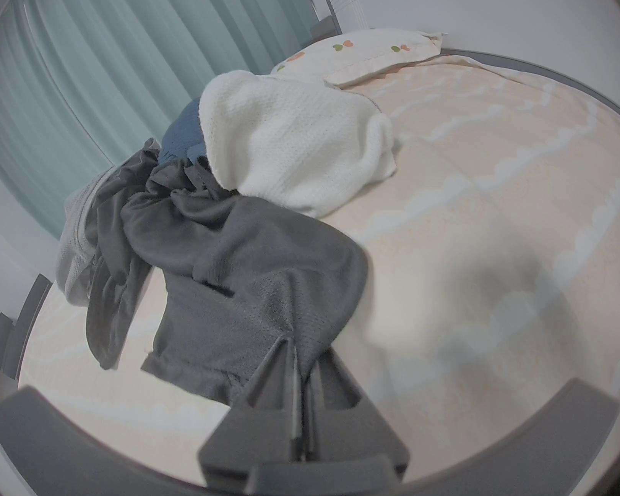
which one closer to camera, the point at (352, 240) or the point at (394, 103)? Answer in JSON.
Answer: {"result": "point at (352, 240)"}
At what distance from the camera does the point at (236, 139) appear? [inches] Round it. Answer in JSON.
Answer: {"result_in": 4}
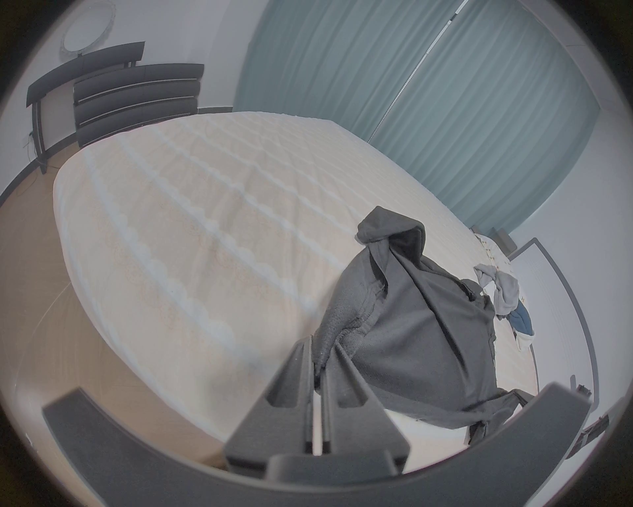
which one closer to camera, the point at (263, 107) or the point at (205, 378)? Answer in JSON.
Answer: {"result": "point at (205, 378)"}
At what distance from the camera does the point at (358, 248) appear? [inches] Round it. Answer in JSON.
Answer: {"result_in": 10}
